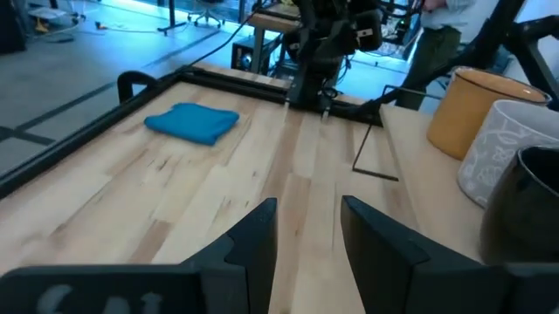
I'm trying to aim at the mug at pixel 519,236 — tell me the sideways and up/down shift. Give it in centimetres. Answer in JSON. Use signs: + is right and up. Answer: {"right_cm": 15.6, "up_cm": -6.3}
